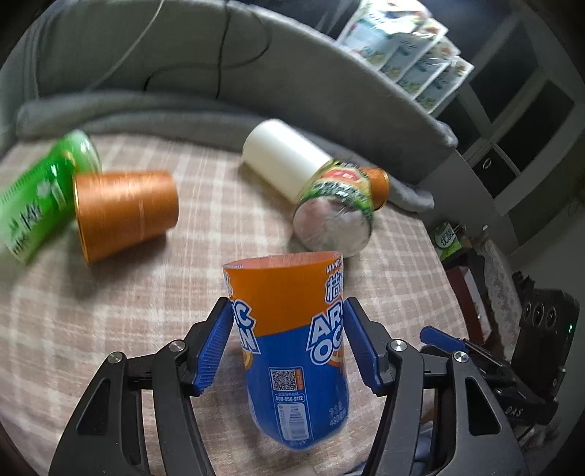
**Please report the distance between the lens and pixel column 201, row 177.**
23.7 centimeters

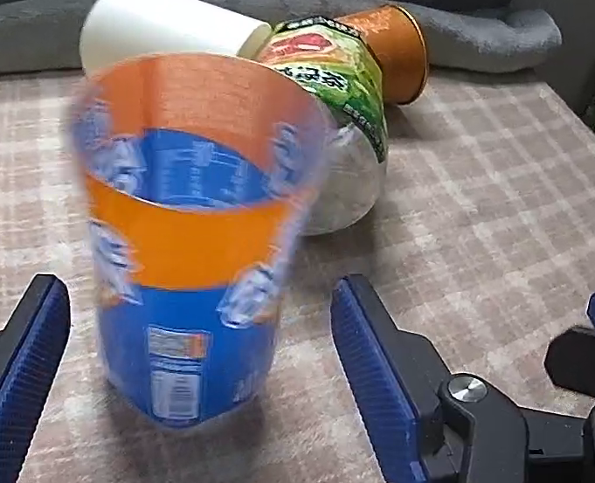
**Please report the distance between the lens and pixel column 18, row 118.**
27.1 centimeters

